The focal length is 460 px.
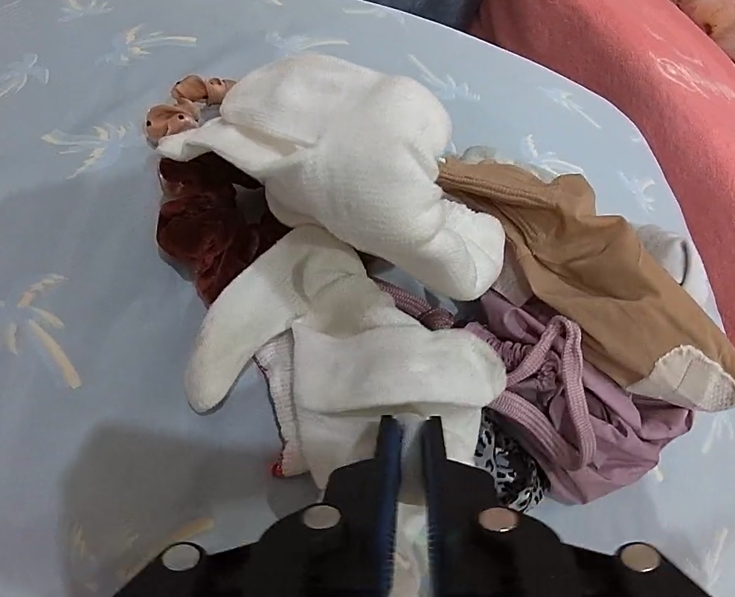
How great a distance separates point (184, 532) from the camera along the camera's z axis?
11.9cm

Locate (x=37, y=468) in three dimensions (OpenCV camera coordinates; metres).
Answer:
(-0.108, 0.052, 0.111)

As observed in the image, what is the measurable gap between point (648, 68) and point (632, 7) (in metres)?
0.184

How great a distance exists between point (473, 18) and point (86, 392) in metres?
0.681

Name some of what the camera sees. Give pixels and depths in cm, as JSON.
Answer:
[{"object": "leopard-print cloth", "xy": [510, 467], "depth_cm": 14.4}, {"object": "pink scrunchie", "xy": [175, 114], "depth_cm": 17.1}, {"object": "dark red scrunchie", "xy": [205, 229], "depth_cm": 14.7}, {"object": "lilac garment", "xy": [599, 430], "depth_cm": 13.4}, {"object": "tan stocking", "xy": [592, 266], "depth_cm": 13.7}]

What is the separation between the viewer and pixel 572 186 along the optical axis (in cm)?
14.1

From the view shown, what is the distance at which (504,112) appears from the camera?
0.270 metres

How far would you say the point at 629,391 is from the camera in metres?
0.138

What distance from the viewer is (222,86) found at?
0.184 m

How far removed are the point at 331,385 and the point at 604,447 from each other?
96 mm

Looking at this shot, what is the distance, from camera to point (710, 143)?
33.3cm

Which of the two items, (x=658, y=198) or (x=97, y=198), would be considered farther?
(x=658, y=198)

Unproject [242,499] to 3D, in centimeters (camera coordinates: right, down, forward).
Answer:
(-4.0, 6.2, 13.0)

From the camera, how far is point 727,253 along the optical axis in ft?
1.123

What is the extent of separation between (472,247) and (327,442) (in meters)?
0.067

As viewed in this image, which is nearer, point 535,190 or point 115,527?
point 115,527

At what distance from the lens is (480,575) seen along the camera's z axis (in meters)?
0.065

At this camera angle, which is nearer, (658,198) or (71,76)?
(71,76)
